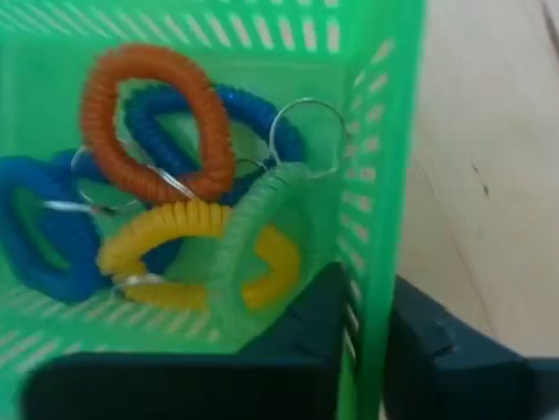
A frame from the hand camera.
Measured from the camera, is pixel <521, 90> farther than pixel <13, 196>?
no
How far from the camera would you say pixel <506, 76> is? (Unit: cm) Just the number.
11.8
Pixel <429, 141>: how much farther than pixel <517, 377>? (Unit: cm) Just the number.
8.9
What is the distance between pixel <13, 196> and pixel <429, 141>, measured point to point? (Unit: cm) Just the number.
15.0
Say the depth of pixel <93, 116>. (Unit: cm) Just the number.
12.7
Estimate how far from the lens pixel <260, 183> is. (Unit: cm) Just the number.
11.9
